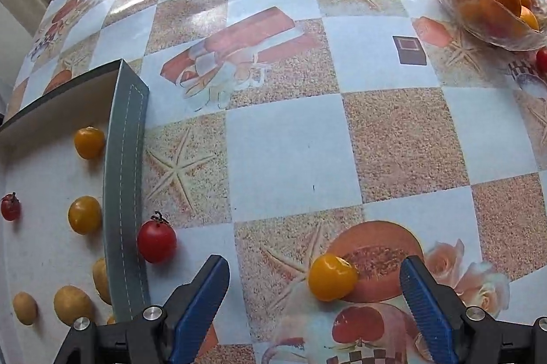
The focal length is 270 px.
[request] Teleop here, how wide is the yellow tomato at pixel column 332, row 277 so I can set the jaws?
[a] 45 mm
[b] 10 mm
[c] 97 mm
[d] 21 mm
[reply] d
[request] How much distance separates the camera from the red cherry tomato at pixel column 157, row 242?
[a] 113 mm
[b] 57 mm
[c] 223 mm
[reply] a
